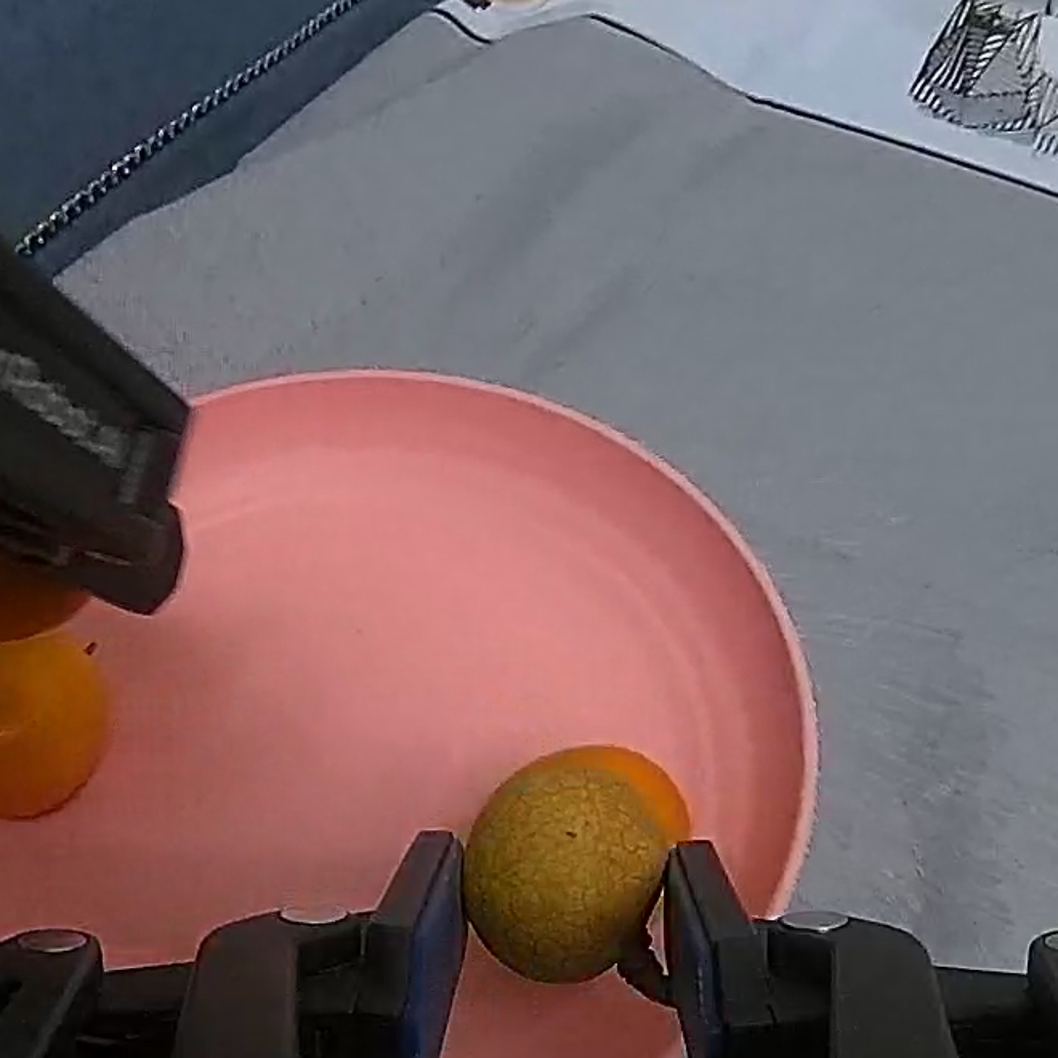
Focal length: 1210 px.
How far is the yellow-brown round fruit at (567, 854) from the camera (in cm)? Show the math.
Actual size ≈ 3.8 cm
Edge pixels: (511, 969), (609, 772)
Size in the image = √((609 - 511)² + (969 - 772)²) = 220 px
Depth = focal length × actual size / size in the image = 1210 × 3.8 / 220 = 20.9 cm
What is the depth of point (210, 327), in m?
0.324
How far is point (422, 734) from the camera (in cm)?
25.4
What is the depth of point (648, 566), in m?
0.273
